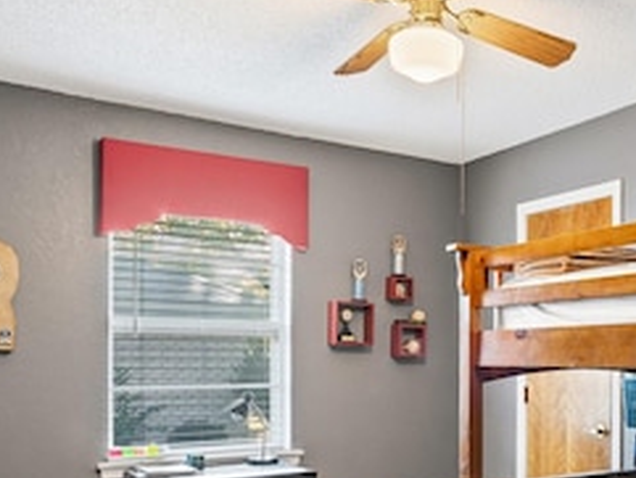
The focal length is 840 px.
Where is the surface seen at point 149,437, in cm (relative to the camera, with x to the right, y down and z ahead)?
(-75, 91, 388)

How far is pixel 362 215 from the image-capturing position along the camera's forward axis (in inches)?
174

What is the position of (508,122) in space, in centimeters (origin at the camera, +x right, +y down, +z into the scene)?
(92, -55, 401)

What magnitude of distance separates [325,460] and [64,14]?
7.56ft

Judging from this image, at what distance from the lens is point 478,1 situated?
9.11ft

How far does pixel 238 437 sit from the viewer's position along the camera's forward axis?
405cm

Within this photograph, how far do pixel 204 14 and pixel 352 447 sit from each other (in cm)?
226

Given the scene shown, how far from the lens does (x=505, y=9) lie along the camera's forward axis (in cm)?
280

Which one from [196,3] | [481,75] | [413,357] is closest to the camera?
[196,3]

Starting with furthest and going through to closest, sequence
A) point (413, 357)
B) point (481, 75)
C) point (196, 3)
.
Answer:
1. point (413, 357)
2. point (481, 75)
3. point (196, 3)

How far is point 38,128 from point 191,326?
1.04 metres

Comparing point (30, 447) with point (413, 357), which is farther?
point (413, 357)

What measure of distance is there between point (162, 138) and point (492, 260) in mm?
1836

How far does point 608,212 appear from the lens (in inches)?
147

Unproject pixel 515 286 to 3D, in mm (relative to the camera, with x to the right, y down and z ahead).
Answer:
(644, 153, 2660)

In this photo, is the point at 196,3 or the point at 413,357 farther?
the point at 413,357

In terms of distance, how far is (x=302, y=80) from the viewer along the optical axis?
11.5 ft

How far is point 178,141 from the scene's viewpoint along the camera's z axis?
13.3 feet

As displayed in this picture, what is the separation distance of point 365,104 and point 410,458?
73.5 inches

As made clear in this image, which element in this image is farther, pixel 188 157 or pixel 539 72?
pixel 188 157

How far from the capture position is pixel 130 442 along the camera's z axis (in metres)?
3.84

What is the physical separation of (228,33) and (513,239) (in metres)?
1.91

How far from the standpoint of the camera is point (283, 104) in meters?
3.84
